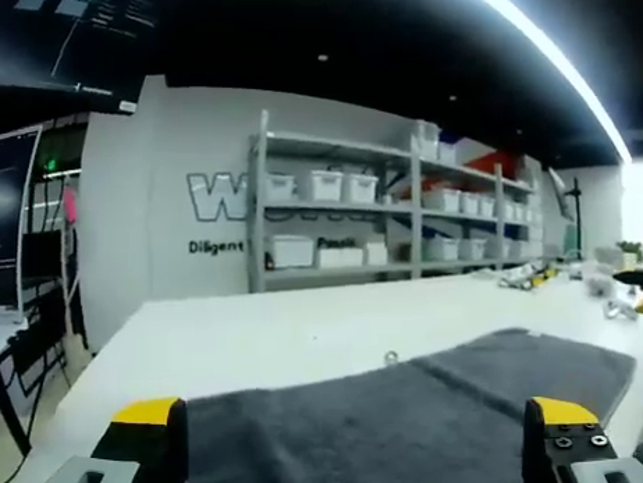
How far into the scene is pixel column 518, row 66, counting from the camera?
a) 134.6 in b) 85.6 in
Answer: b
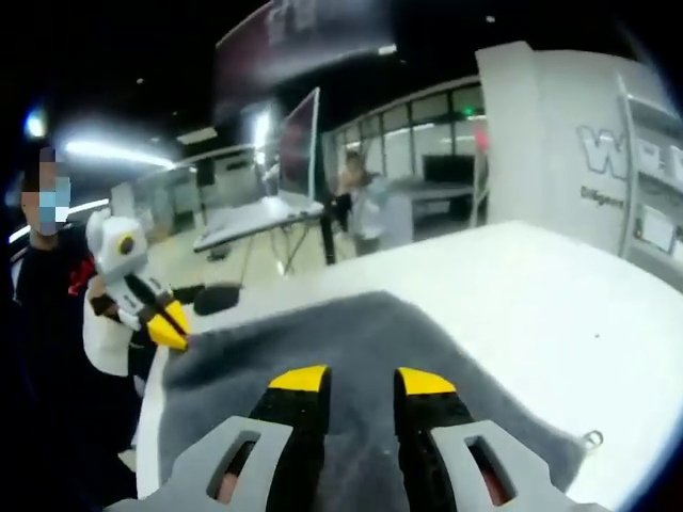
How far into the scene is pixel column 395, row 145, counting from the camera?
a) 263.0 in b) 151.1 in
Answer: b
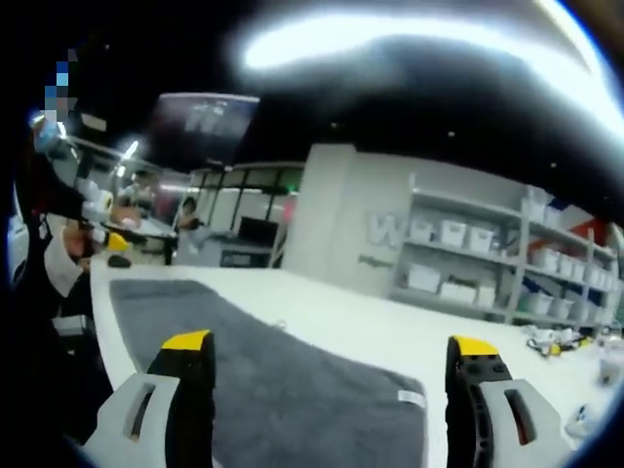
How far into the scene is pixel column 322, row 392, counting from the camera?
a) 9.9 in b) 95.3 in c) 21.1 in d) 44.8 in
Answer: a
